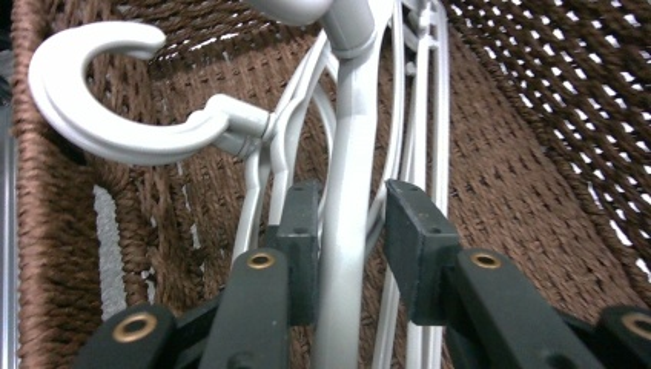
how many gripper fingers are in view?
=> Two gripper fingers are in view.
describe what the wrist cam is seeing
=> A dark two-fingered gripper is positioned around a light grey plastic hanger bar, with more hangers lying in a brown woven basket.
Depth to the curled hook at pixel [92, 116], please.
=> About 11.0 cm.
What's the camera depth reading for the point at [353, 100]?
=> About 9.9 cm.
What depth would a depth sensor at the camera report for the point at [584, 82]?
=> About 19.1 cm.
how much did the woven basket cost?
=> Can't tell the basket's price from the photo.
